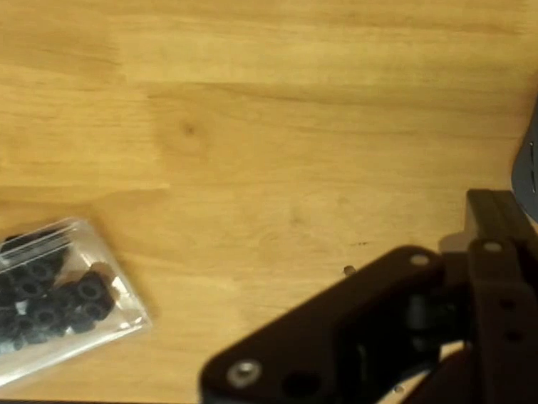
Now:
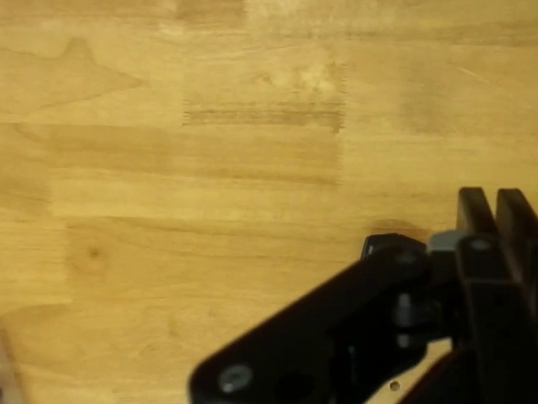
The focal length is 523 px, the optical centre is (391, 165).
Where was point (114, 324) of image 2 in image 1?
[225, 211]
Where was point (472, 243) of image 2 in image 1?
on the gripper
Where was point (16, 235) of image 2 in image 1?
[84, 107]
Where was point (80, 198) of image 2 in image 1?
[159, 58]
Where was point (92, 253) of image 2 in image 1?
[187, 129]
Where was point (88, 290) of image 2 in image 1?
[188, 173]
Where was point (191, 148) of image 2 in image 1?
out of view
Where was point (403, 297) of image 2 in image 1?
on the gripper
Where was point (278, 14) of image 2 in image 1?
out of view
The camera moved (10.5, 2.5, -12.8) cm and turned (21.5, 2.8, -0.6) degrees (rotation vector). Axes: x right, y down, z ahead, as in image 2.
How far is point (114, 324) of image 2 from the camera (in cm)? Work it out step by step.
Same point in image 1: (225, 211)
Lens distortion: small
Without the rotation = (225, 211) rotated by (-21.5, -2.8, 0.6) degrees = (174, 427)
Disparity in y = 427 - 324 = 103 px
Pixels from centre = 427 - 165 = 262 px
Depth = (focal length * move down - pixels from centre * move ahead) / disparity = (523 * 2.5 - 262 * (-12.8)) / 103 = (1307.5 - (-3353.6)) / 103 = 4661.1 / 103 = 45.3 cm
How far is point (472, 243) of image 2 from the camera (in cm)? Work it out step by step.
Same point in image 1: it moves with the camera, so can't triangulate
Depth: about 12.8 cm
